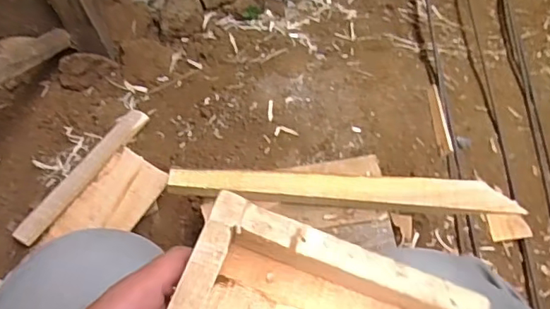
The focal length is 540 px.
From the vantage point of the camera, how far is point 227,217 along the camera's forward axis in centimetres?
26.8

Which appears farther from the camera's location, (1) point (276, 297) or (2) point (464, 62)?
(2) point (464, 62)

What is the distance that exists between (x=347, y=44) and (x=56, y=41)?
503 millimetres

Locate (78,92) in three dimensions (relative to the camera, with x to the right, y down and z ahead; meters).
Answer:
(-0.354, -0.111, 0.980)

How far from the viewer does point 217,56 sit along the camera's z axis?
97.7 centimetres

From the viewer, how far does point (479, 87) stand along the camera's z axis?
0.95 m

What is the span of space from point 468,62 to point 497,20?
0.16 meters

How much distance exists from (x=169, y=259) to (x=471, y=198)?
0.46m

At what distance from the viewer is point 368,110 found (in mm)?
838

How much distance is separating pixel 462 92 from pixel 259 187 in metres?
0.47

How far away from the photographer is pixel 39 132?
0.98 m

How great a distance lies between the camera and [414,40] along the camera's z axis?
1028 millimetres

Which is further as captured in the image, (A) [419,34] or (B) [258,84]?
(A) [419,34]

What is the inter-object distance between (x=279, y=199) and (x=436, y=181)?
195 millimetres

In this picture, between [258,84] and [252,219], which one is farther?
[258,84]

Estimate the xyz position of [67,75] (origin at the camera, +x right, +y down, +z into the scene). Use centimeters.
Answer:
(-37.2, -14.2, 97.7)

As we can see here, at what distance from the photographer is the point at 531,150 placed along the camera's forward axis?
2.901 feet

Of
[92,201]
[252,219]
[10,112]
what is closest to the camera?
[252,219]

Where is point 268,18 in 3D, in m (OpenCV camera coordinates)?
(-0.011, -0.255, 1.017)

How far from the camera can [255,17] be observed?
1.02 metres

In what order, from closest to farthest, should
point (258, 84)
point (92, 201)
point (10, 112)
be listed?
point (92, 201)
point (258, 84)
point (10, 112)

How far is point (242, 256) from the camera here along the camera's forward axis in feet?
0.97

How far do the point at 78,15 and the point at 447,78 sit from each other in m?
0.65
